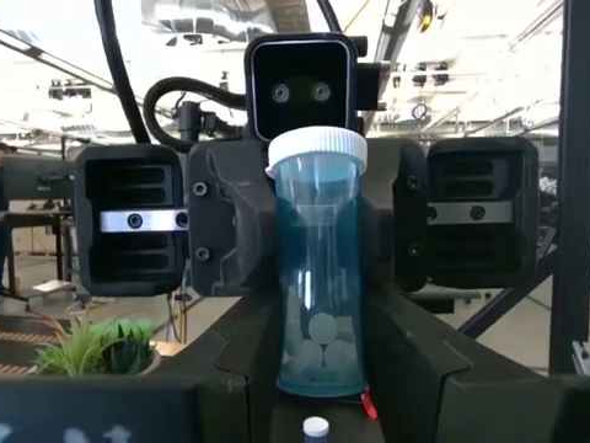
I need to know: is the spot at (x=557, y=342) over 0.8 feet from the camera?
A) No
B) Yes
B
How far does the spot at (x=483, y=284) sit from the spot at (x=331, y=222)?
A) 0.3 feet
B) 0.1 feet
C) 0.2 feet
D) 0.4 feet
A
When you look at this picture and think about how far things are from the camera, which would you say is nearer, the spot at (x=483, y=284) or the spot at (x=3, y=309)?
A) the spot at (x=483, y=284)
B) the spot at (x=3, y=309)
A
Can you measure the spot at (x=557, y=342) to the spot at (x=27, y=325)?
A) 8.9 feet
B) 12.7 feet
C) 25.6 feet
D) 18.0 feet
B
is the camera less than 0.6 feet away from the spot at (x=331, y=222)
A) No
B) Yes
B
